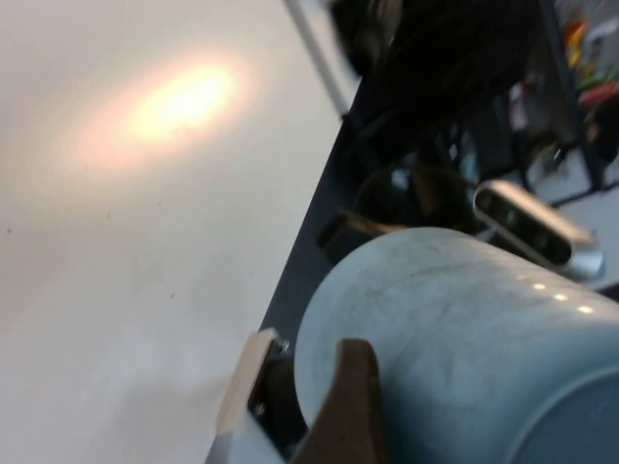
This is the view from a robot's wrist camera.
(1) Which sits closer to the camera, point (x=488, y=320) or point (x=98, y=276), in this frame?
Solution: Point (x=488, y=320).
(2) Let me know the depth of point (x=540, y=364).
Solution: 87mm.
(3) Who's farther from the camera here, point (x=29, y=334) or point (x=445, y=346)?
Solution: Point (x=29, y=334).
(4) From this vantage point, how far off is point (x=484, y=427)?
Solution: 86mm.
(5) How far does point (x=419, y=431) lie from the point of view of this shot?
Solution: 95mm.
